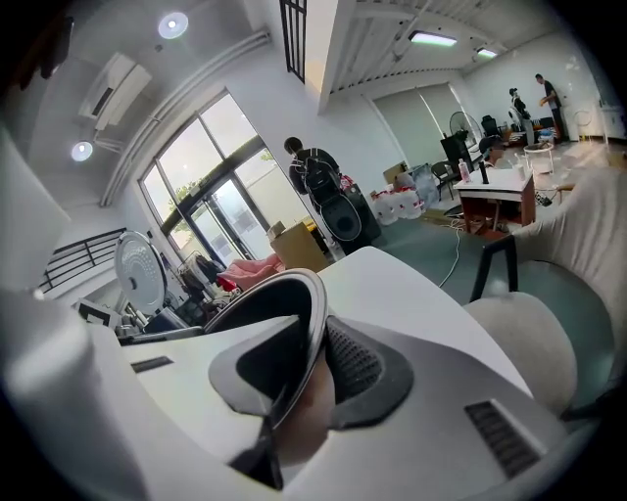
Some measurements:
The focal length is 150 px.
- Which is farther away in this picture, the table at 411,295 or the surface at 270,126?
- The surface at 270,126 is further.
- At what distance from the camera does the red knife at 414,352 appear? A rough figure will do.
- No red knife in view, so I can't say.
